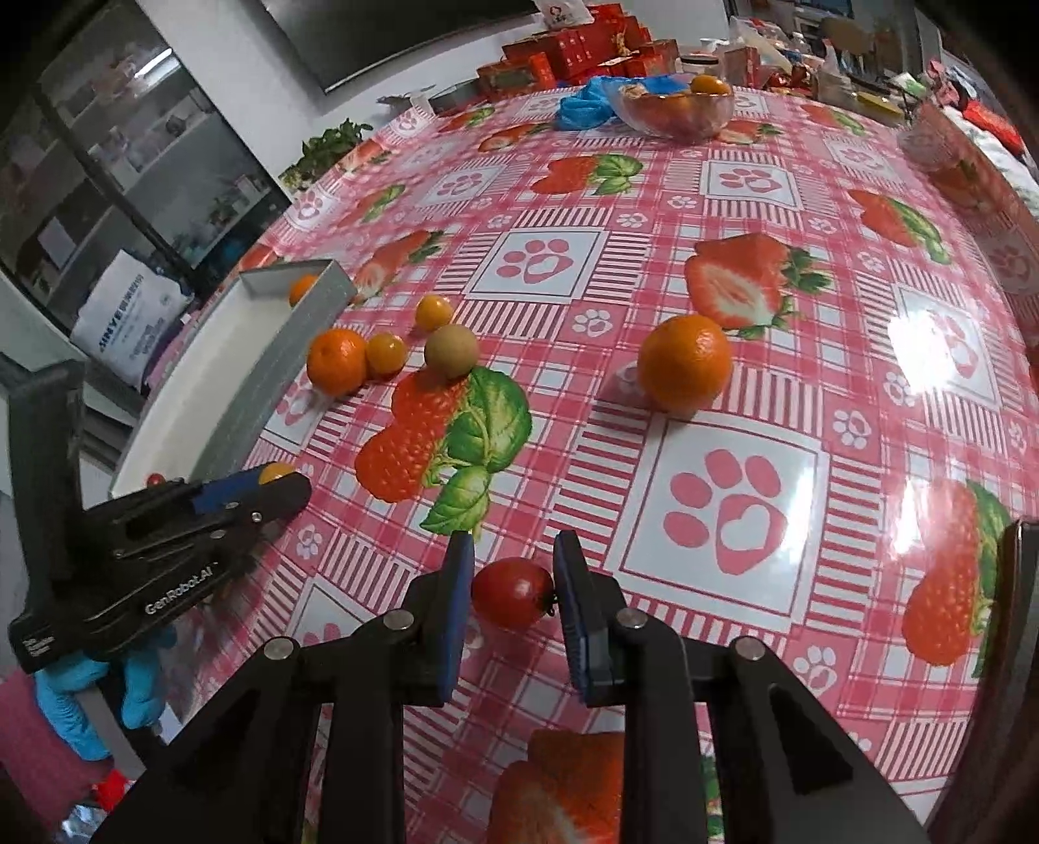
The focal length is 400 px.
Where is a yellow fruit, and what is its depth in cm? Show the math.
Position in the image: (452, 347)
Edge pixels: (434, 371), (469, 330)
Size in the image = √((469 - 434)² + (371 - 330)²) = 54 px
Actual size ≈ 2.6 cm
Depth = focal length · actual size / size in the image = 400 · 2.6 / 54 = 19.3 cm
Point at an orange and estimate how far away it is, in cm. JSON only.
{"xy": [687, 356], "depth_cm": 12.4}
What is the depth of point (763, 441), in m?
0.131
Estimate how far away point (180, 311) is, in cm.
84.1
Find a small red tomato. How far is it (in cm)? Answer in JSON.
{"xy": [513, 590], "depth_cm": 11.1}
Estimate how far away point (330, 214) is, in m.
0.417
